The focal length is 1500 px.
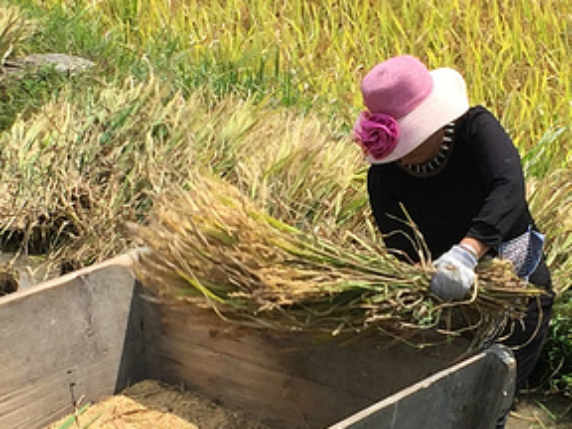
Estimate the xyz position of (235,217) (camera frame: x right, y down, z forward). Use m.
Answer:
(-0.12, 0.01, 3.52)

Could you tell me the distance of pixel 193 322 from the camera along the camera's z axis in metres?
3.83

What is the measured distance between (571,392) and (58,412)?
1.34m

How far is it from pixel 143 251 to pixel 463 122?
0.87 metres

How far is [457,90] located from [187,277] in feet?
2.54

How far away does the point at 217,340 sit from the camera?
12.6 feet

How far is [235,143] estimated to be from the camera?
5.07 metres

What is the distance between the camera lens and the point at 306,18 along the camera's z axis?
20.7ft

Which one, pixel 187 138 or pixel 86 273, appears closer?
pixel 86 273

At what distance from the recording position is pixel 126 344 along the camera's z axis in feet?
12.9

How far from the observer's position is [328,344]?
3600mm

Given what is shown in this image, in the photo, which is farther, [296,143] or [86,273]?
[296,143]

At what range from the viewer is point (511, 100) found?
16.4 feet

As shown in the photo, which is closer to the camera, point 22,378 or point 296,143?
point 22,378

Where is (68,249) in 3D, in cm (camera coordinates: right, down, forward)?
(-72, 12, 502)

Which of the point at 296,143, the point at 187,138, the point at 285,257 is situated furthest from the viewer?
the point at 187,138

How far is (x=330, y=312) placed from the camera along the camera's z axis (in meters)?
3.43

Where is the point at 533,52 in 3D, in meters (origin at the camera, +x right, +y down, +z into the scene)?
(0.90, -0.59, 5.48)

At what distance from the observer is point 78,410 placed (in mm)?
3818

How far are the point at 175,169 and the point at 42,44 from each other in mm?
1603

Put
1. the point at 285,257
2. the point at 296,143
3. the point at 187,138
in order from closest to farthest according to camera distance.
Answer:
the point at 285,257, the point at 296,143, the point at 187,138

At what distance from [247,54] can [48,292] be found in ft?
7.91

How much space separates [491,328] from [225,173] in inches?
70.8
